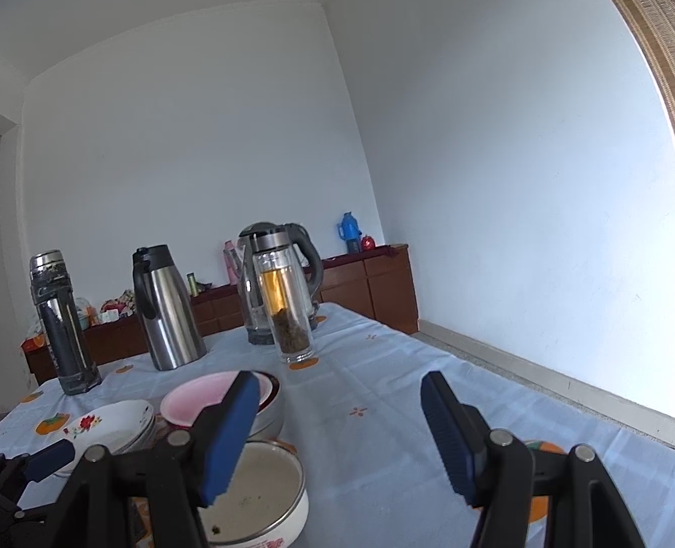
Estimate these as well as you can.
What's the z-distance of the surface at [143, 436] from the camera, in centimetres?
24.0 centimetres

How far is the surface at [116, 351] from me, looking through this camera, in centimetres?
194.5 centimetres

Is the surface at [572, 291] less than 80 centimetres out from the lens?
No

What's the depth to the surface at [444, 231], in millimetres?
2041 millimetres

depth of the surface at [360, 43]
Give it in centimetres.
227.7 centimetres

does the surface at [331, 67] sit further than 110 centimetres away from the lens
Yes

